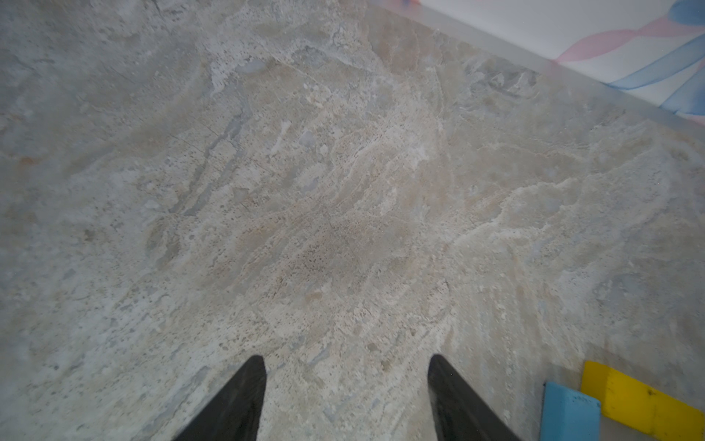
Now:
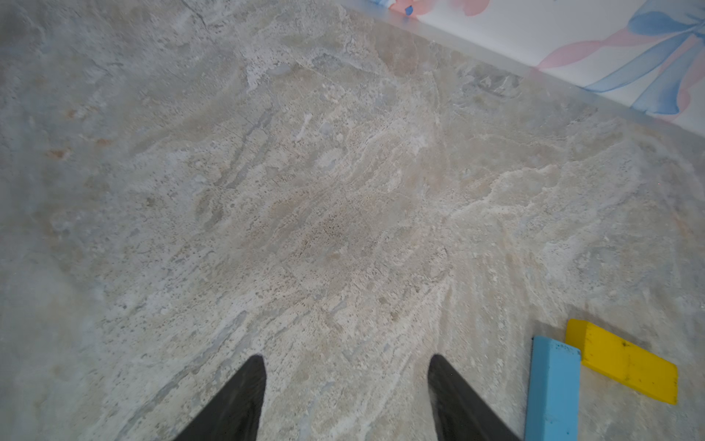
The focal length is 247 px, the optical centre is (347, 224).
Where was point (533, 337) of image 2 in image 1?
[545, 383]
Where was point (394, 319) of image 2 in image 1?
[386, 368]
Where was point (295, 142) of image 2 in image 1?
[270, 157]
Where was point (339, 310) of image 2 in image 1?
[320, 361]
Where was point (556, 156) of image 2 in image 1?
[576, 167]
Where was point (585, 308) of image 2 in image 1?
[604, 346]
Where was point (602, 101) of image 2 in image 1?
[631, 101]
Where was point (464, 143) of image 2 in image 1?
[471, 154]
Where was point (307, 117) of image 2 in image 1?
[285, 125]
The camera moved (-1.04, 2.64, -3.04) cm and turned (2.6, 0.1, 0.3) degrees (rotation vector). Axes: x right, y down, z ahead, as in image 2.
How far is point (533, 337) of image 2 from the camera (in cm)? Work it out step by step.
Same point in image 1: (545, 383)
Lens distortion: small, but non-square pixels can throw off triangulation
Depth ≈ 19.8 cm
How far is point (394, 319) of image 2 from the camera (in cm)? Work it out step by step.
Same point in image 1: (386, 368)
Lens distortion: small, but non-square pixels can throw off triangulation
Depth ≈ 18.2 cm
